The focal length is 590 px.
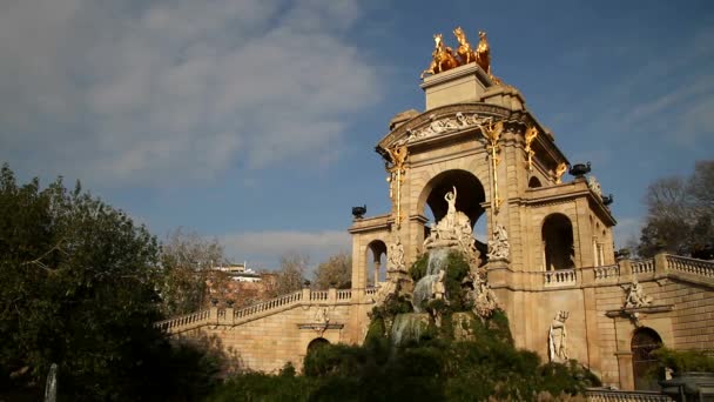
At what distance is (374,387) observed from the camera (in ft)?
54.4

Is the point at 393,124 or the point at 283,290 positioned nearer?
the point at 393,124

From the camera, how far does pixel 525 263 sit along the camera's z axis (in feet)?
83.2

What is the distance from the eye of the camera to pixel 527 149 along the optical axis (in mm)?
27703

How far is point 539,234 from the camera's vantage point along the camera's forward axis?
2584 centimetres

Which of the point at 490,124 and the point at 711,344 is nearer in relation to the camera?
the point at 711,344

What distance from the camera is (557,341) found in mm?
23188

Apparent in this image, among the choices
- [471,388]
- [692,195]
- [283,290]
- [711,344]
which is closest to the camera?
[471,388]

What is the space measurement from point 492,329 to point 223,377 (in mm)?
13106

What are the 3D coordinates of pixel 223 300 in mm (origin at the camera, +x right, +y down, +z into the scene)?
(-10402, 7744, 46219)

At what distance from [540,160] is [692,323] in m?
11.9

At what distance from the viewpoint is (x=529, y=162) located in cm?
2773

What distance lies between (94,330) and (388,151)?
1783 centimetres

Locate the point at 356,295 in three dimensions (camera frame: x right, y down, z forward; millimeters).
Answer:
(-30, 4786, 29984)

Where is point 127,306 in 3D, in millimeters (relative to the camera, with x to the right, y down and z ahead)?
(-6815, 3120, 17578)

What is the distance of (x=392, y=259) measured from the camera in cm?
2792

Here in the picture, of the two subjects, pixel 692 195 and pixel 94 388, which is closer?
pixel 94 388

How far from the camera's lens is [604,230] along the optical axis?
99.4 feet

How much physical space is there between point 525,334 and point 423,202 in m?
8.62

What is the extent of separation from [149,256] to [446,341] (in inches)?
401

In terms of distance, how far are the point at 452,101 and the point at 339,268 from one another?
75.8 feet

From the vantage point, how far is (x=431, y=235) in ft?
86.9

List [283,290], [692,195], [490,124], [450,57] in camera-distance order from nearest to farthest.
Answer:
[490,124], [450,57], [692,195], [283,290]
